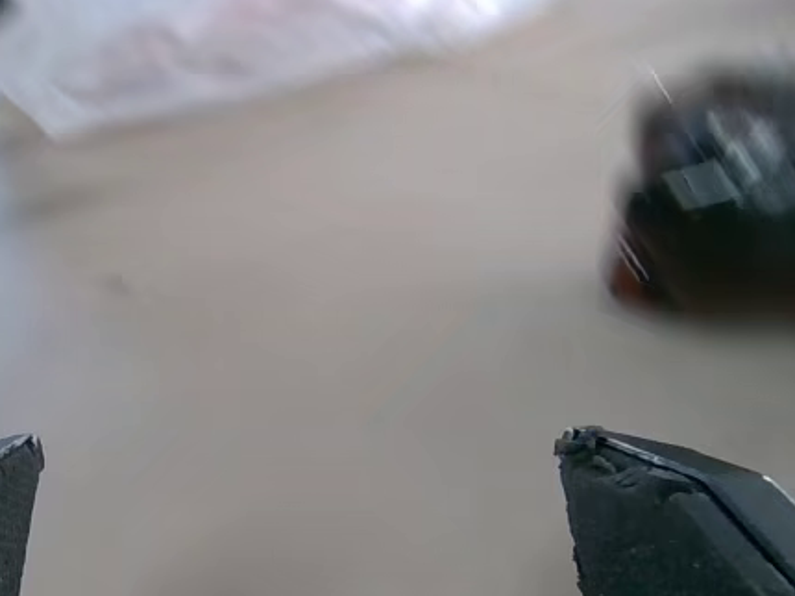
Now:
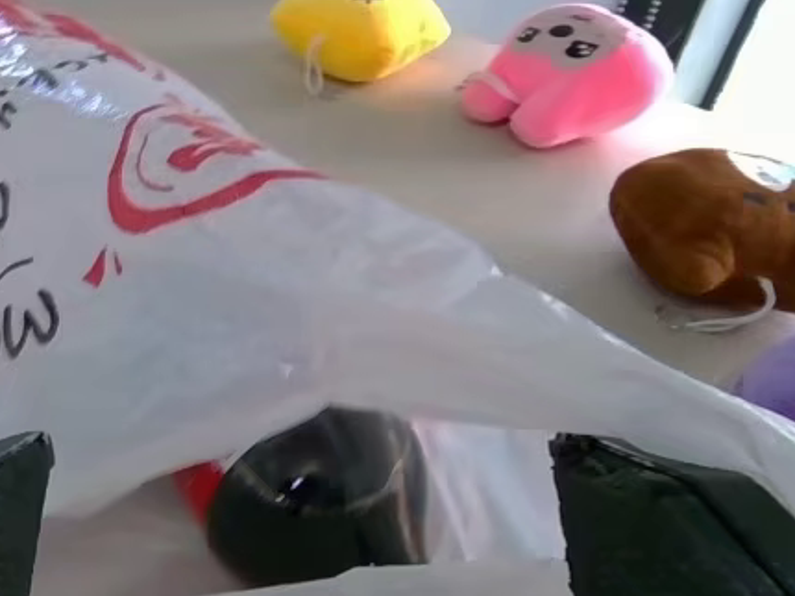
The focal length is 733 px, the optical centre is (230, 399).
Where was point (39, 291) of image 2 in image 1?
out of view
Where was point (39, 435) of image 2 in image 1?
on the gripper
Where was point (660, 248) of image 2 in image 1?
out of view
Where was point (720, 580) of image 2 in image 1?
on the gripper
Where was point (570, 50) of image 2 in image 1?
out of view
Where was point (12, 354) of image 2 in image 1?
out of view
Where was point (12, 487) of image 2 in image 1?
on the gripper
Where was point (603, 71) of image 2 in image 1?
out of view
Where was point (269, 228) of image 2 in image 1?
out of view
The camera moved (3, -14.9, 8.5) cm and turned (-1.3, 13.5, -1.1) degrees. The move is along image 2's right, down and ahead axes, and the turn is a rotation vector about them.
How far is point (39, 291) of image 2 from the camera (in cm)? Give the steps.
Same point in image 1: out of view, so can't triangulate
Estimated depth ≈ 15.1 cm
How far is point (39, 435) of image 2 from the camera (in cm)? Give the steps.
Same point in image 1: it moves with the camera, so can't triangulate
Estimated depth ≈ 9.8 cm
